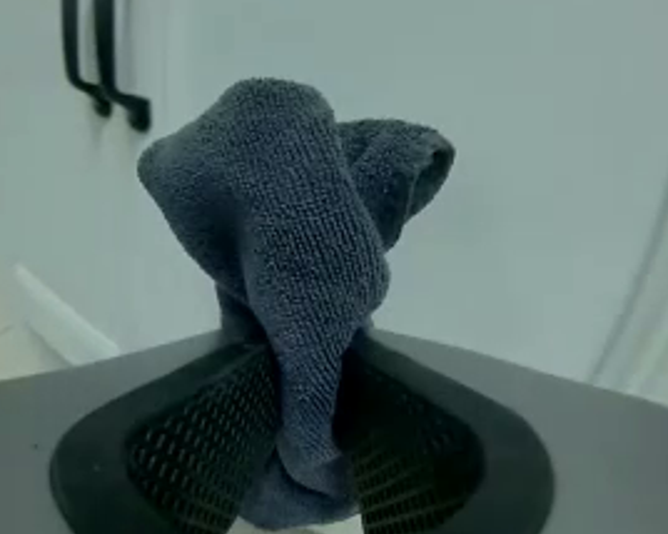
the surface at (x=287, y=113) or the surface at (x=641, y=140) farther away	The surface at (x=641, y=140).
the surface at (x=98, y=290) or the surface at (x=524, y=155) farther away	The surface at (x=98, y=290).
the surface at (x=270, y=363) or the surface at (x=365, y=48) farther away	The surface at (x=365, y=48).
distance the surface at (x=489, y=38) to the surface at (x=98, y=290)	0.346 m.
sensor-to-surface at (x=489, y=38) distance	0.108 m.
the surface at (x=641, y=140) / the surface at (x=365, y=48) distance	0.108 m.
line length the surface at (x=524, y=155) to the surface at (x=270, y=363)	0.109 m.
